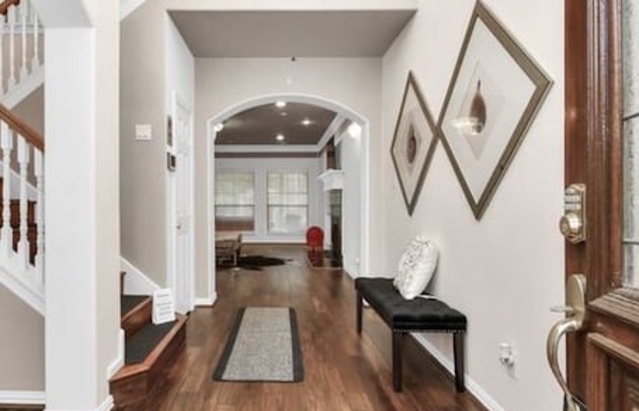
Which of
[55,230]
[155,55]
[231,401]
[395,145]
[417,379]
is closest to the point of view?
[55,230]

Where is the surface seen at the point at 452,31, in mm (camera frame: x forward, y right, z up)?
(2999, 862, 1148)

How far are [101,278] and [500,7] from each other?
8.20 ft

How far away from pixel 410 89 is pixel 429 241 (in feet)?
4.50

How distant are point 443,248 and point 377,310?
633 millimetres

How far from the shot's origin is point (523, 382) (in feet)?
7.30

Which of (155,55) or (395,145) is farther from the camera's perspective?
(395,145)

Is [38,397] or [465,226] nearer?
[38,397]

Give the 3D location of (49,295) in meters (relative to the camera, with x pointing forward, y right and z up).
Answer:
(2.06, -1.35, -0.45)

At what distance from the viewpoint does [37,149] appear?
7.28 feet

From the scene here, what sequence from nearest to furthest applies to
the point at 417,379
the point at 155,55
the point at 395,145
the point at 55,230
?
1. the point at 55,230
2. the point at 417,379
3. the point at 155,55
4. the point at 395,145

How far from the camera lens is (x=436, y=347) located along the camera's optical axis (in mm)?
3365

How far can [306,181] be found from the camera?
40.1ft

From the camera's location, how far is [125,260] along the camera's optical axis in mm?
3531

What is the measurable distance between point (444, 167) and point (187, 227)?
2552 mm

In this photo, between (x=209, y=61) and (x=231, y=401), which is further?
(x=209, y=61)

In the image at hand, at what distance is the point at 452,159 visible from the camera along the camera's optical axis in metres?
2.99

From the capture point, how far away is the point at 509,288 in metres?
2.33

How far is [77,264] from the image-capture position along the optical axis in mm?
2066

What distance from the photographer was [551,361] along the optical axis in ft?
2.42

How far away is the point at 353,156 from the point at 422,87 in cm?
325

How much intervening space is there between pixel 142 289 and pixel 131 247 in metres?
0.37

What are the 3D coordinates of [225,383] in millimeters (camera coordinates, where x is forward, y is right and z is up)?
(2750, -604, -1129)
